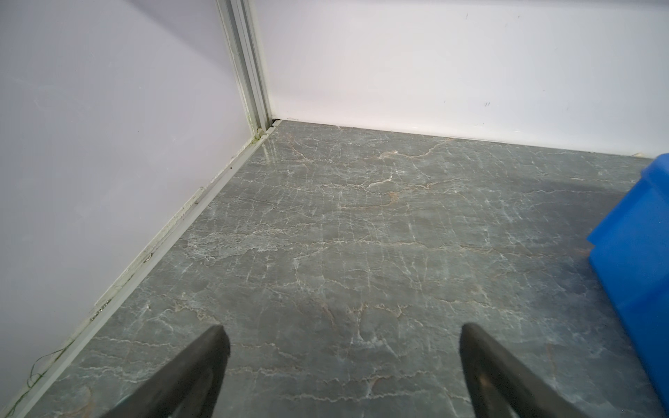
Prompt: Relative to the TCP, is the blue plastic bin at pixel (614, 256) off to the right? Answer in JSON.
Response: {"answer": true}

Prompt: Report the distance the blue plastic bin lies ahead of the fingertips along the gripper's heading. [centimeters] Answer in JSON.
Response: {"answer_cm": 9.3}

